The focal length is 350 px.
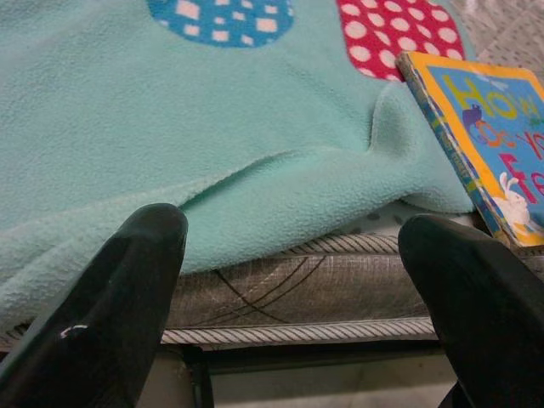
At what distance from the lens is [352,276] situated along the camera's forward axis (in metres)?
0.201

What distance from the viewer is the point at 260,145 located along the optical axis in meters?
0.204

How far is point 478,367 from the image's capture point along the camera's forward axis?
68 mm

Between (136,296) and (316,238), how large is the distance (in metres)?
0.134

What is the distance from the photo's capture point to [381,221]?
0.210 m

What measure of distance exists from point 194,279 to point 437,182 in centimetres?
15.6

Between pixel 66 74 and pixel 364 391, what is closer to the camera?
pixel 66 74

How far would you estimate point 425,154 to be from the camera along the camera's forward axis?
0.708 ft

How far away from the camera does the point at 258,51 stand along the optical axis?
0.257m

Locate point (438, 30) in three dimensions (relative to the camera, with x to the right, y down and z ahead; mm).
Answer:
(165, -177, 352)

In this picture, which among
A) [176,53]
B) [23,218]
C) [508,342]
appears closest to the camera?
[508,342]

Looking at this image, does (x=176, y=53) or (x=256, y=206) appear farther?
(x=176, y=53)

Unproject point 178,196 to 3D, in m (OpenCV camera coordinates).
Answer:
(-0.047, -0.003, 0.164)

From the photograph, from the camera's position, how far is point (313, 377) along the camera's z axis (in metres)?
0.549

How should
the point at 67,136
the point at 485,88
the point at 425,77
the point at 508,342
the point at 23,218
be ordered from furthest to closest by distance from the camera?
the point at 485,88, the point at 425,77, the point at 67,136, the point at 23,218, the point at 508,342

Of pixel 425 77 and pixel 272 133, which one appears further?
pixel 425 77

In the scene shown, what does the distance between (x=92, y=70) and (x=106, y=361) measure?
7.79 inches

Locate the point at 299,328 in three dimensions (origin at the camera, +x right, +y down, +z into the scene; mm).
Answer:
(15, 81, 222)

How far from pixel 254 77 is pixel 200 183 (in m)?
0.106

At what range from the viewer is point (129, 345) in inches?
2.58

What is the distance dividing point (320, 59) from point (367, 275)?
0.172m

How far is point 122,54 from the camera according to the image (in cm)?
21.8

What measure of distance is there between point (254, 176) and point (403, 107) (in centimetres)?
12.8
